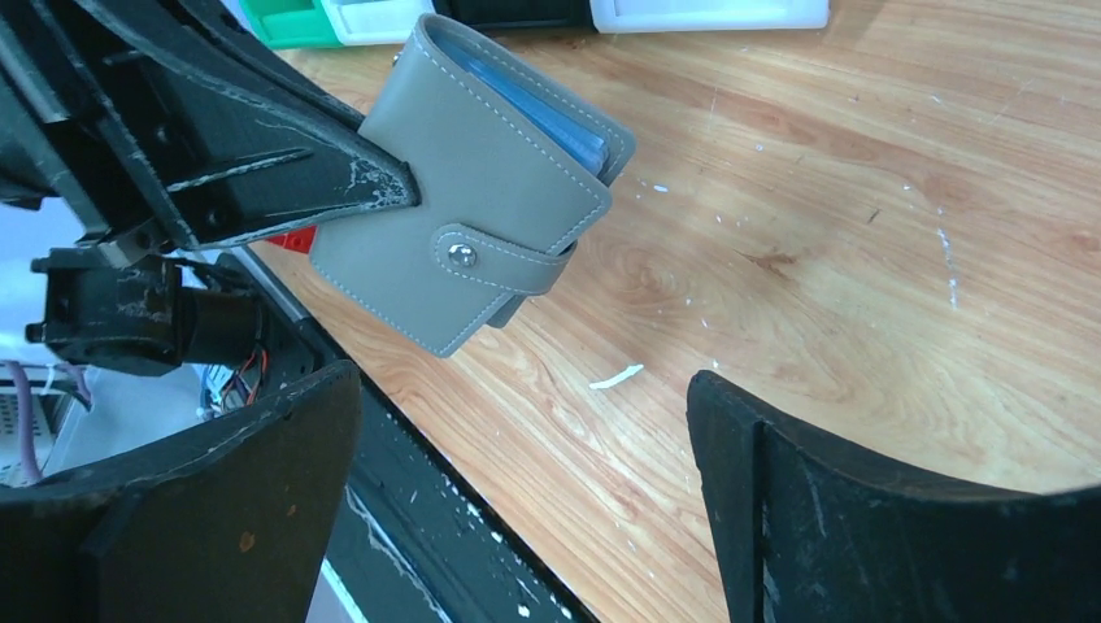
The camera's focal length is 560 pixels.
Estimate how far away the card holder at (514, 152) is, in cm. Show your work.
Actual span ≈ 8.0 cm
Opposite edges: (359, 130), (565, 264)
Span in pixels = √((565 − 359)² + (264 − 130)²) = 246 px
Depth = focal length × actual span ÷ span in pixels = 560 × 8.0 ÷ 246 = 18.2 cm
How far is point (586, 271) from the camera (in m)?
0.325
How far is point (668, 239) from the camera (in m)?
0.300
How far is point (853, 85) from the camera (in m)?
0.260
